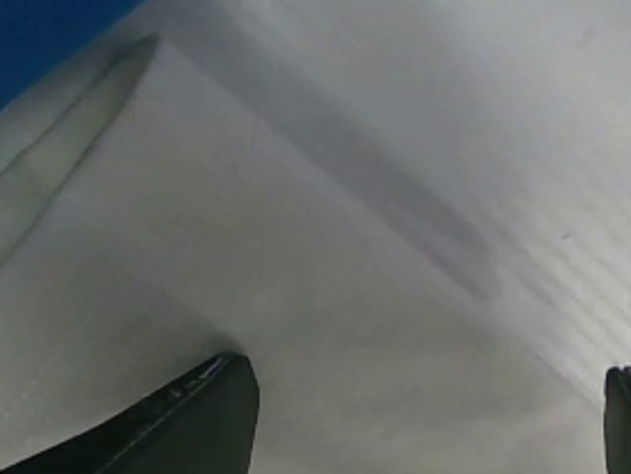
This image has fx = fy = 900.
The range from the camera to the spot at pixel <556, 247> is 16.1cm.
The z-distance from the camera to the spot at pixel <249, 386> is 15.2cm.
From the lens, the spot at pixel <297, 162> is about 14.7cm away.
